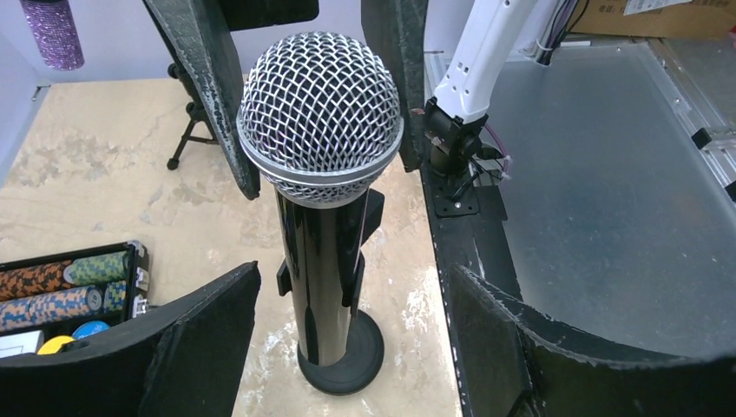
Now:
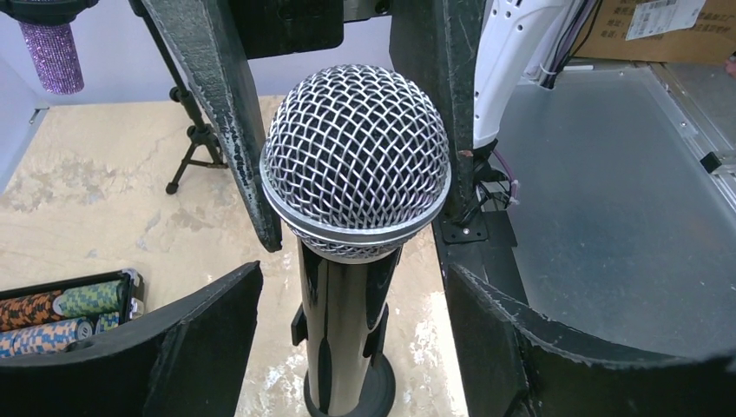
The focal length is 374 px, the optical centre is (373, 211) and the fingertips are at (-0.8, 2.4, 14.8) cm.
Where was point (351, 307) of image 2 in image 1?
[326, 255]
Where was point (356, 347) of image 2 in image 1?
[335, 295]
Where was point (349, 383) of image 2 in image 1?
[333, 331]
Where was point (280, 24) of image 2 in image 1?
[258, 3]
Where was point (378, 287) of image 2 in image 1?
[348, 233]
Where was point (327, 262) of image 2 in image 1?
[300, 208]
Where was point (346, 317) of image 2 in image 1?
[324, 265]
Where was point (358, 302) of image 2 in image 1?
[332, 248]
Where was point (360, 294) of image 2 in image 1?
[332, 239]
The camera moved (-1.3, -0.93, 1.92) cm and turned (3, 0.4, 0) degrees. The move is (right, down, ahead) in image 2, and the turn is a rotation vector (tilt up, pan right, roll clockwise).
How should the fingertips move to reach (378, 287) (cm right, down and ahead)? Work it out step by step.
Match in image 1: (348, 233)
Lens distortion: small
Corrected for the turn = (348, 233) rotated by (-3, -0.4, 0) degrees = (345, 253)
Disparity in y = 253 − 287 = -34 px
Pixels from centre = 253 − 211 = 42 px
Depth = (focal length × move down − pixels from centre × move ahead) ÷ disparity = (374 × (-0.93) − 42 × 1.92) ÷ (-34) = (-347.82 − 80.64) ÷ (-34) = -428.46 ÷ (-34) = 12.6 cm
Right of the camera = (x − centre x) × depth ÷ focal length = (378 − 373) × 12.6 ÷ 374 = 0.2 cm
Down from the camera = (y − centre y) × depth ÷ focal length = (287 − 211) × 12.6 ÷ 374 = 2.6 cm
From the fingertips = (right, down, depth) − fingertips = (0.2, 2.6, 12.6) − (-0.8, 2.4, 14.8) = (1.0, 0.2, -2.2) cm
Would the fingertips close on that exact spot? maybe
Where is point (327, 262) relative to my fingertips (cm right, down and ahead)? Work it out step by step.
Match in image 1: (300, 208)
Lens distortion: small
Corrected for the turn = (300, 208) rotated by (-3, -0.4, 0) degrees = (297, 228)
Disparity in y = 228 − 262 = -34 px
Pixels from centre = 228 − 211 = 17 px
Depth = (focal length × move down − pixels from centre × move ahead) ÷ disparity = (374 × (-0.93) − 17 × 1.92) ÷ (-34) = (-347.82 − 32.64) ÷ (-34) = -380.46 ÷ (-34) = 11.2 cm
Right of the camera = (x − centre x) × depth ÷ focal length = (327 − 373) × 11.2 ÷ 374 = -1.4 cm
Down from the camera = (y − centre y) × depth ÷ focal length = (262 − 211) × 11.2 ÷ 374 = 1.5 cm
From the fingertips = (right, down, depth) − fingertips = (-1.4, 1.5, 11.2) − (-0.8, 2.4, 14.8) = (-0.6, -0.9, -3.6) cm
Would the fingertips close on that exact spot? no
